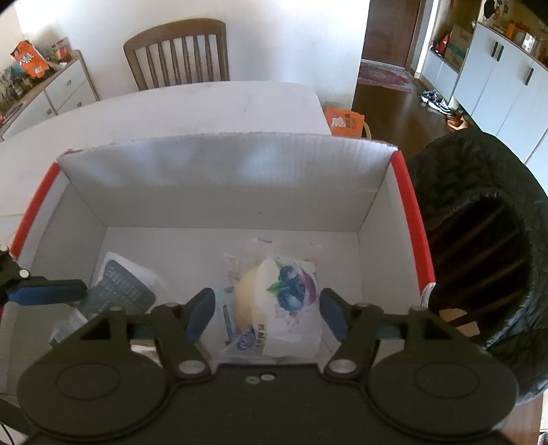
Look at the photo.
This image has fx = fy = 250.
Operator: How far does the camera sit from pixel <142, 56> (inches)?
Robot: 31.5 inches or so.
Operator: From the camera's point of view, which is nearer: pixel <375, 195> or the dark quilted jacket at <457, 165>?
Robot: Going with pixel <375, 195>.
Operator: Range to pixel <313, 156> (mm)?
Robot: About 161 millimeters.
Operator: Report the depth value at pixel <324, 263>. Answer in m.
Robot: Its depth is about 0.222 meters.
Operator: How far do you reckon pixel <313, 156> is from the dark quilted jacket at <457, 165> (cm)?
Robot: Approximately 37.6 centimeters.
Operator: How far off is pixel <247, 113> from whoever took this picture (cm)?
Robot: Approximately 34.7 centimeters.
